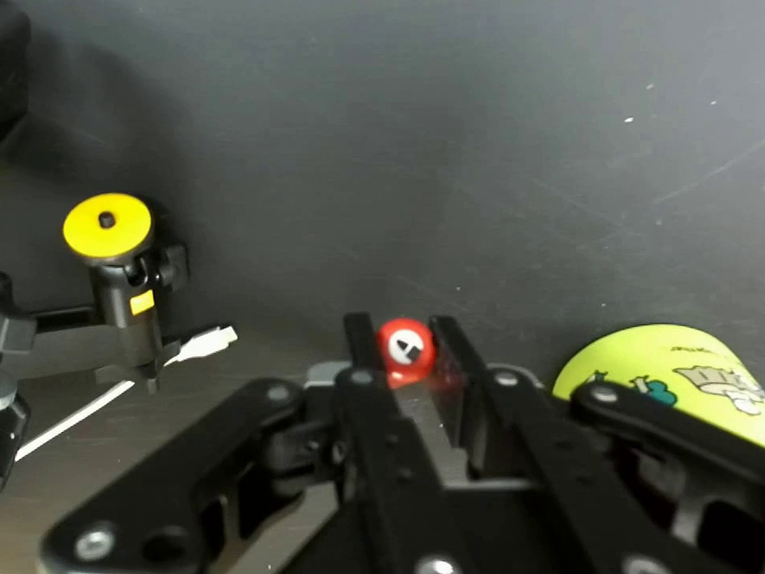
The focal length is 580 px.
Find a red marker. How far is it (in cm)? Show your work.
Location: (403, 336)
Edge pixels: (400, 318), (416, 381)
Size in the image = √((416 - 400)² + (381 - 318)²) = 65 px
Physical size ≈ 1.8 cm
Depth = focal length · physical size / size in the image = 580 · 1.8 / 65 = 16.1 cm
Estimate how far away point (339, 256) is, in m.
0.27
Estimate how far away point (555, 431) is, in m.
0.10
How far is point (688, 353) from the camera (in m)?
0.25
